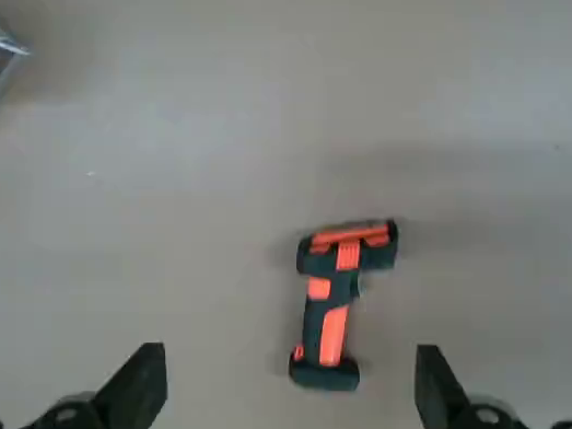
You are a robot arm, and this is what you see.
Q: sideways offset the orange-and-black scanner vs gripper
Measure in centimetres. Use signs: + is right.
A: 2.0
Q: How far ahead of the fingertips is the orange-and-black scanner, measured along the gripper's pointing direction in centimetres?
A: 26.0
